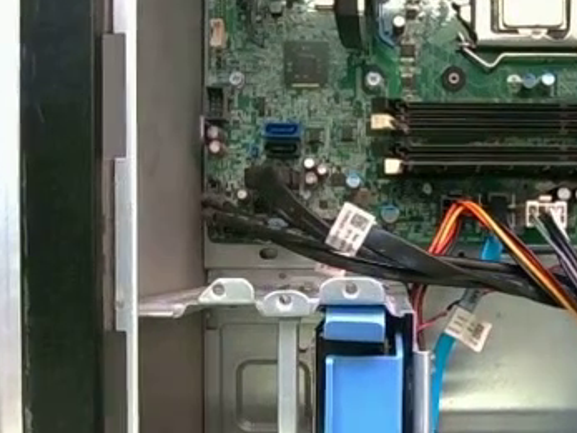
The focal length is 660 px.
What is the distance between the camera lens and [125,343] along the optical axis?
0.575 feet

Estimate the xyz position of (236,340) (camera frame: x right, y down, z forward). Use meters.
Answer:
(-0.026, 0.063, 0.339)

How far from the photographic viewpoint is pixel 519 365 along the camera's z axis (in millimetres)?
322

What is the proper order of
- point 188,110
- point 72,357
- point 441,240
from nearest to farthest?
point 72,357
point 441,240
point 188,110

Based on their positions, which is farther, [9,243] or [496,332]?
[9,243]

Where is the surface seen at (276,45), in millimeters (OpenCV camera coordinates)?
(-5, -82, 330)

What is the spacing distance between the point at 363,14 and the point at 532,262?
120mm

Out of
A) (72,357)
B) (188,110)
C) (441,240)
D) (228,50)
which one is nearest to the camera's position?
(72,357)

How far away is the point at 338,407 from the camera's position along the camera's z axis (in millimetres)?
178

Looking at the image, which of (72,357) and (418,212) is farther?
(418,212)

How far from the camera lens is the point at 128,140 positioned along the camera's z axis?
0.178 m

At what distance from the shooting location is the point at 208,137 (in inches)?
12.79

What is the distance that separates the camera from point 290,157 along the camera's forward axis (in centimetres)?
32.0

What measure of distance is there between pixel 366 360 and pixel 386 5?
0.204 metres

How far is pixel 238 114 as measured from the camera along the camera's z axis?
12.94 inches

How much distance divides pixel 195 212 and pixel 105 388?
152 millimetres

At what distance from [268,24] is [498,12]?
11.1cm

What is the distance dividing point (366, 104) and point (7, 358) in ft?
0.741

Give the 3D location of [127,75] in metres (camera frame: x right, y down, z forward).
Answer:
(-0.041, -0.036, 0.179)

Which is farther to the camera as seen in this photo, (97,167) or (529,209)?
(529,209)

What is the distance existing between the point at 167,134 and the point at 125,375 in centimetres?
12.4

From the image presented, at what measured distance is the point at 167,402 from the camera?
0.272 metres

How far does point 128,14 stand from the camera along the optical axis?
0.591 ft
